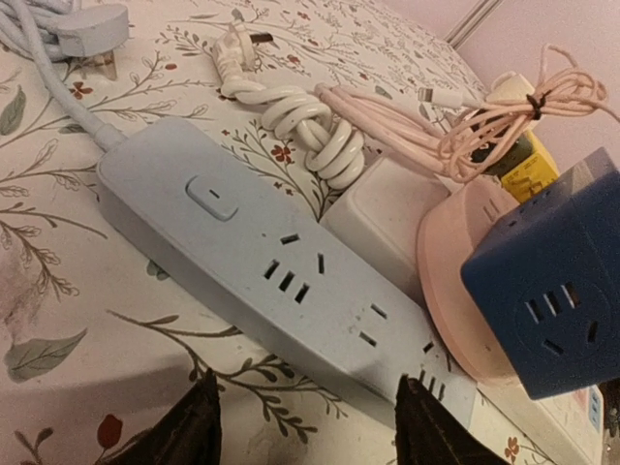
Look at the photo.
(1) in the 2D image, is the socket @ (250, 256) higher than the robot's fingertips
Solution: Yes
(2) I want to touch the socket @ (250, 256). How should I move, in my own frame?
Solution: Left by 1.8 cm, then up by 3.5 cm, then forward by 2.6 cm
